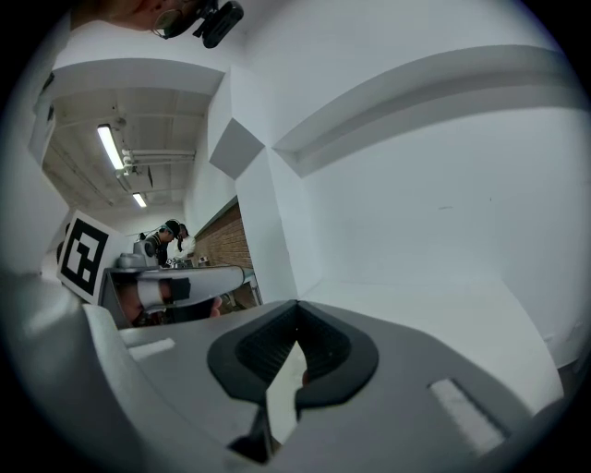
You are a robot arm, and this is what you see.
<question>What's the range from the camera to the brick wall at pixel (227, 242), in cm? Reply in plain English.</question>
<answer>The camera sees the brick wall at pixel (227, 242) at a depth of 175.9 cm.</answer>
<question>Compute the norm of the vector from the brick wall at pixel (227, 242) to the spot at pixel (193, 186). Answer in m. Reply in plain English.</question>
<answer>The estimated distance from the spot at pixel (193, 186) to the brick wall at pixel (227, 242) is 1.715 m.</answer>
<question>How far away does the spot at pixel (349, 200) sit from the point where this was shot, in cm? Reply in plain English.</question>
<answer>The spot at pixel (349, 200) appears at a camera distance of 56.3 cm.</answer>
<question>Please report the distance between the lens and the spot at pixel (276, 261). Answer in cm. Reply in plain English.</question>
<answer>The spot at pixel (276, 261) lies at roughly 66.3 cm from the camera.</answer>
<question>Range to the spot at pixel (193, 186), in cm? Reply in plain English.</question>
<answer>Relative to the camera, the spot at pixel (193, 186) sits at a depth of 239.8 cm.</answer>
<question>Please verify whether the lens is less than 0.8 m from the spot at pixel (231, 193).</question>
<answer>No.</answer>
